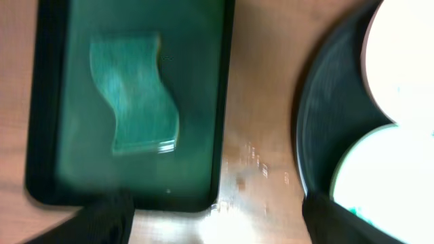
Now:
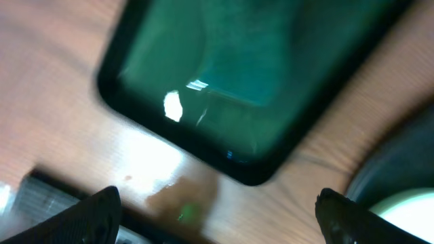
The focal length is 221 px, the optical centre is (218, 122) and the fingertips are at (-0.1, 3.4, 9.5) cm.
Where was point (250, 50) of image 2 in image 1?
[143, 103]
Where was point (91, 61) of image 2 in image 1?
[20, 175]
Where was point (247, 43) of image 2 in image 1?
[138, 101]
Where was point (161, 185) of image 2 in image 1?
out of view
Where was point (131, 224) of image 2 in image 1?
out of view
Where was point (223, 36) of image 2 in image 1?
[121, 104]
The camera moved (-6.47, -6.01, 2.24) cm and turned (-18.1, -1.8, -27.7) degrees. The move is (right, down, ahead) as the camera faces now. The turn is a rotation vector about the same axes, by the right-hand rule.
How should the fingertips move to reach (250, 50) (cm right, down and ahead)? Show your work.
Same point in image 1: (143, 103)
Lens distortion: small
Without the rotation = (143, 103) rotated by (18.1, 1.8, 27.7) degrees = (180, -4)
Disparity in x = 180 − 250 = -70 px
Pixels from centre = 180 − 218 = -38 px
Depth = (focal length × move right − pixels from centre × move ahead) / disparity = (221 × (-6.47) − (-38) × 2.24) / (-70) = (-1429.87 − (-85.12)) / (-70) = -1344.75 / (-70) = 19.2 cm
Right of the camera = (x − centre x) × depth / focal length = (250 − 218) × 19.2 / 221 = 2.8 cm
Down from the camera = (y − centre y) × depth / focal length = (50 − 122) × 19.2 / 221 = -6.3 cm
Offset = (right, down, depth) − fingertips = (2.8, -6.3, 19.2) − (-0.1, 3.4, 9.5) = (2.9, -9.7, 9.7) cm
Between the fingers? no
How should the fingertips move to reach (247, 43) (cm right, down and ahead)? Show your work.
Same point in image 1: (138, 101)
Lens distortion: small
Without the rotation = (138, 101) rotated by (18.1, 1.8, 27.7) degrees = (176, -9)
Disparity in x = 176 − 247 = -71 px
Pixels from centre = 176 − 218 = -42 px
Depth = (focal length × move right − pixels from centre × move ahead) / disparity = (221 × (-6.47) − (-42) × 2.24) / (-71) = (-1429.87 − (-94.08)) / (-71) = -1335.79 / (-71) = 18.8 cm
Right of the camera = (x − centre x) × depth / focal length = (247 − 218) × 18.8 / 221 = 2.5 cm
Down from the camera = (y − centre y) × depth / focal length = (43 − 122) × 18.8 / 221 = -6.7 cm
Offset = (right, down, depth) − fingertips = (2.5, -6.7, 18.8) − (-0.1, 3.4, 9.5) = (2.6, -10.1, 9.3) cm
Between the fingers? no
